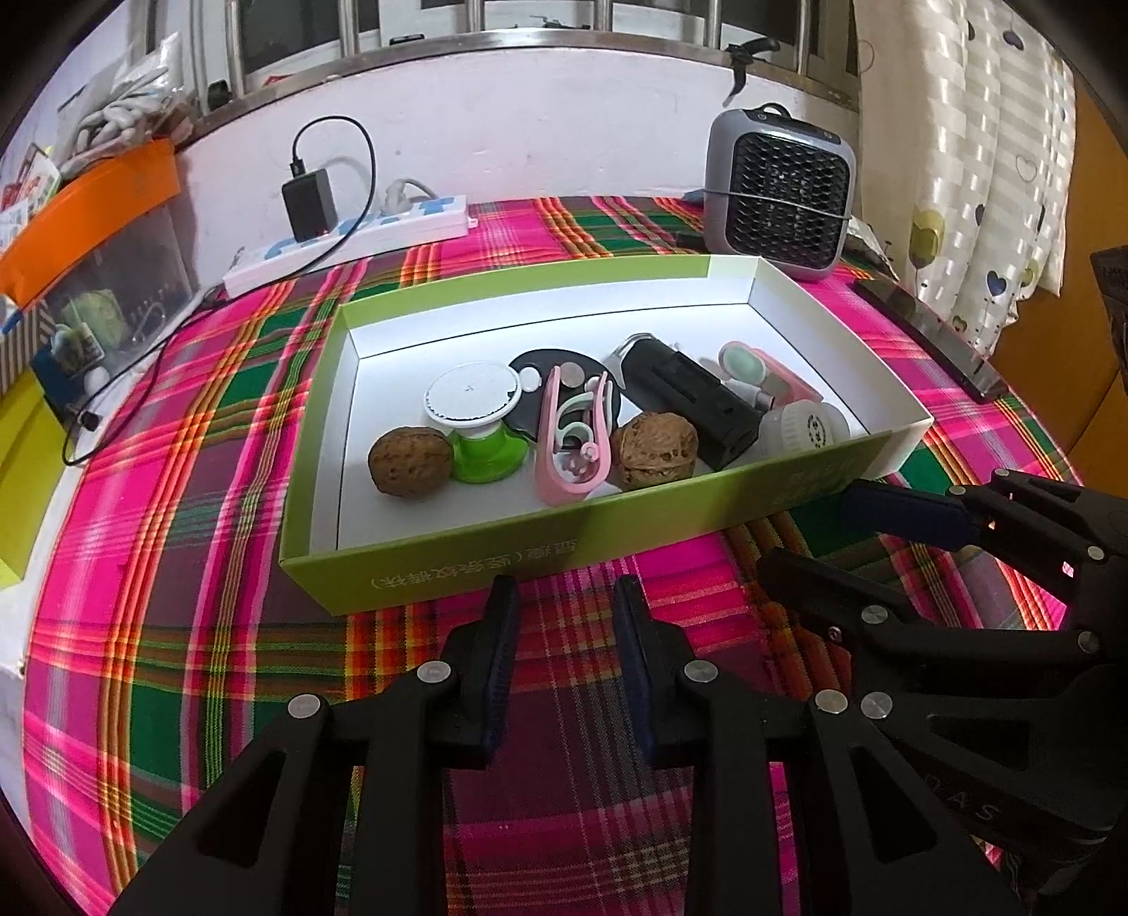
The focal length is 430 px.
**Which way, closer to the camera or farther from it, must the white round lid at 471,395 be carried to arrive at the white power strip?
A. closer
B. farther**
B.

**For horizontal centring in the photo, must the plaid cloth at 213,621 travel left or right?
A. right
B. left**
A.

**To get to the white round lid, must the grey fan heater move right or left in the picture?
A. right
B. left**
B.

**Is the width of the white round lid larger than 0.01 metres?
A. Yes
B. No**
A.

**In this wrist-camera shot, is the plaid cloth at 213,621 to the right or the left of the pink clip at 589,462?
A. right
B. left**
B.

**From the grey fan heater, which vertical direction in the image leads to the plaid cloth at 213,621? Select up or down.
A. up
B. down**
B.

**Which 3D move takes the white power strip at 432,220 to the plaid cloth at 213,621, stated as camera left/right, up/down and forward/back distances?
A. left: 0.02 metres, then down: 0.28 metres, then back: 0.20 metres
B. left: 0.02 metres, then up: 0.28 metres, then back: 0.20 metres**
A.

